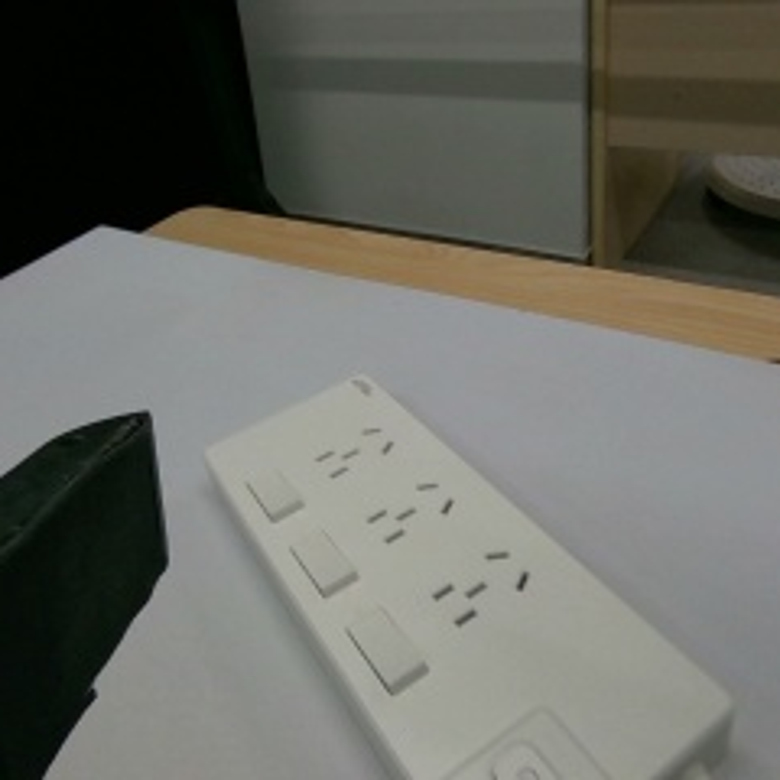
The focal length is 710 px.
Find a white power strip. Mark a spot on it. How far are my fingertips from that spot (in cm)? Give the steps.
Where the fingertips would meet: pixel (480, 430), depth ≈ 11.2 cm
White power strip: pixel (515, 680), depth ≈ 20.6 cm
Forward = object depth − fingertip depth = 20.6 − 11.2 = 9.4 cm
Right of the fingertips ≈ 1.8 cm
Down from the fingertips ≈ 7.9 cm
Straight-line distance = √(forward² + right² + down²) = √(9.4² + 1.8² + 7.9²) = 12.4 cm
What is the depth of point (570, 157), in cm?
148.1
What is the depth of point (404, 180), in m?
1.729
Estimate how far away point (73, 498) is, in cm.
7.3
